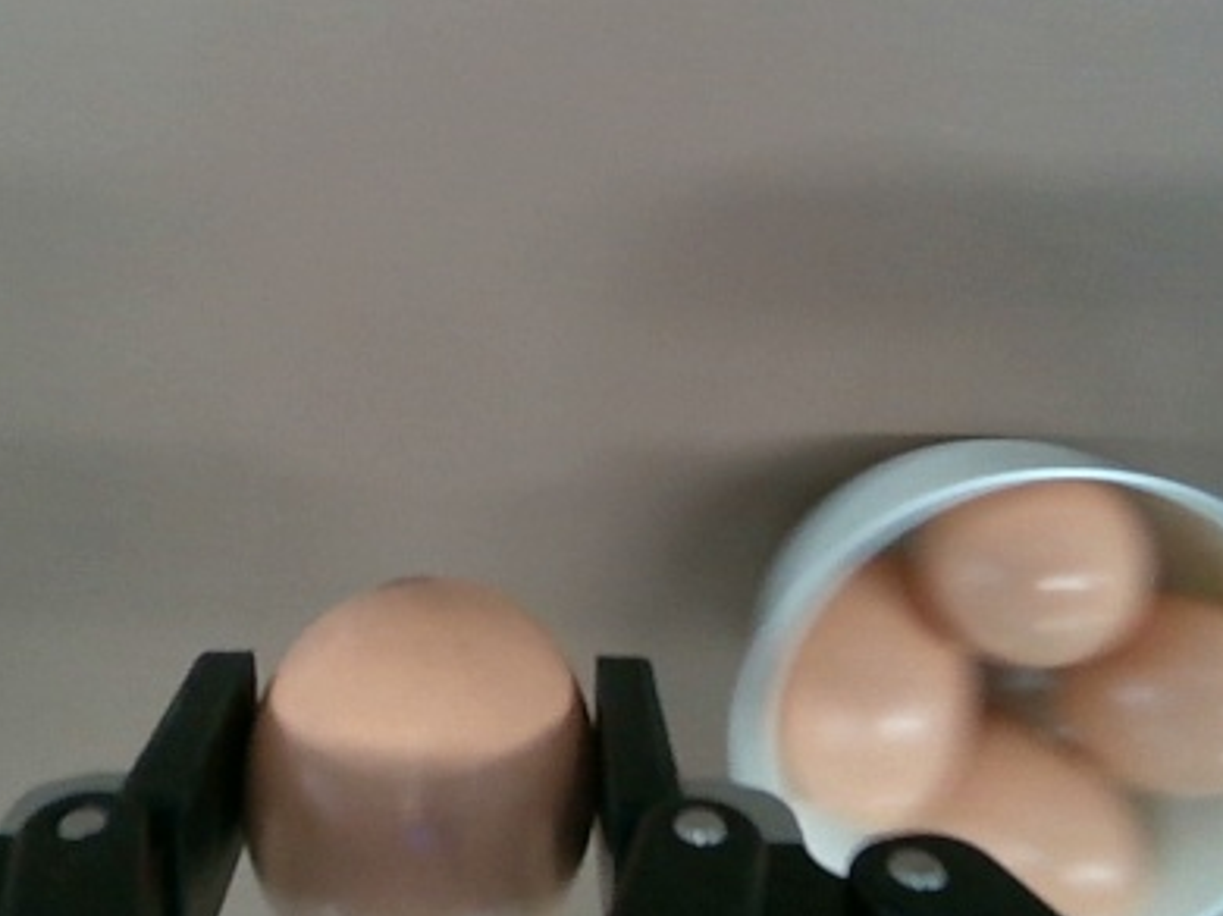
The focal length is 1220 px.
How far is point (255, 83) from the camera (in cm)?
26.4
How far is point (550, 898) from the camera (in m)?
0.134
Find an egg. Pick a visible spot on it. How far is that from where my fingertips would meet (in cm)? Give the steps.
Where the fingertips would meet: pixel (429, 723), depth ≈ 16.4 cm
Egg: pixel (1036, 572), depth ≈ 23.0 cm
Forward = object depth - fingertip depth = 23.0 - 16.4 = 6.6 cm
Right of the fingertips ≈ 11.1 cm
Down from the fingertips ≈ -0.4 cm
Distance = √(forward² + right² + down²) = √(6.6² + 11.1² + (-0.4)²) = 12.9 cm
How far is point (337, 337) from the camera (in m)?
0.277
